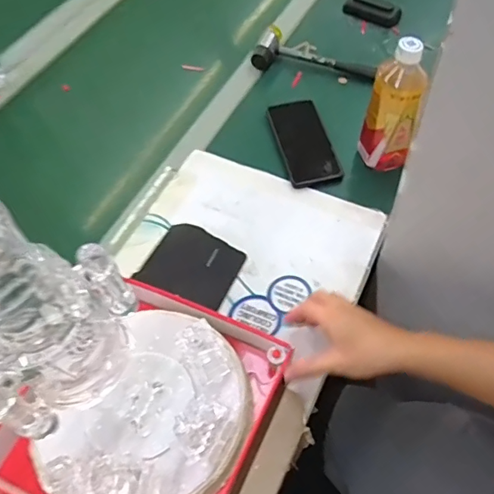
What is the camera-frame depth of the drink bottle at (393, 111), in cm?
63.9
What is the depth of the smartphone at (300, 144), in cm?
72.4
